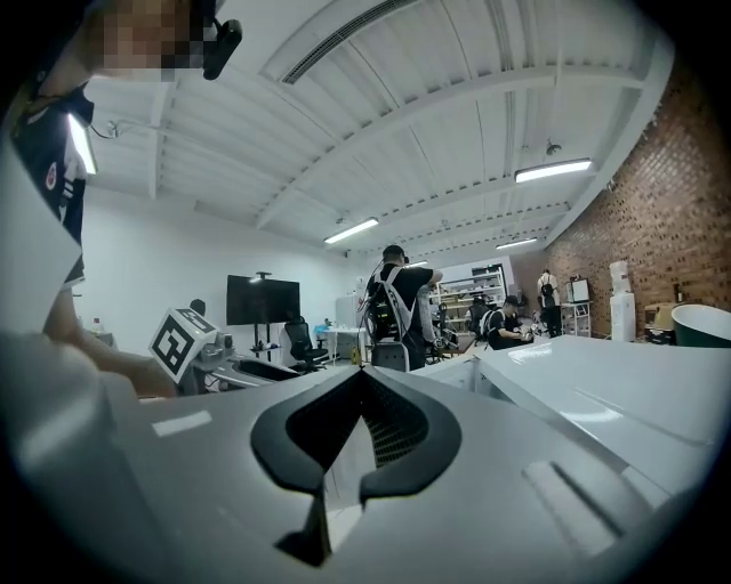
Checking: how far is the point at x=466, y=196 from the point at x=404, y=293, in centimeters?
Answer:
239.0 centimeters
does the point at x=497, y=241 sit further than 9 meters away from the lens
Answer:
nope
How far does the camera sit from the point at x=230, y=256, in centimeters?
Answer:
239.6 centimeters
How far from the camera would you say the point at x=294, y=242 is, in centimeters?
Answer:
352.1 centimeters
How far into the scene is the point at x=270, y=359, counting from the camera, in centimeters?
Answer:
251.4 centimeters
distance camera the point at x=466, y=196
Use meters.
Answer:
2.412 meters
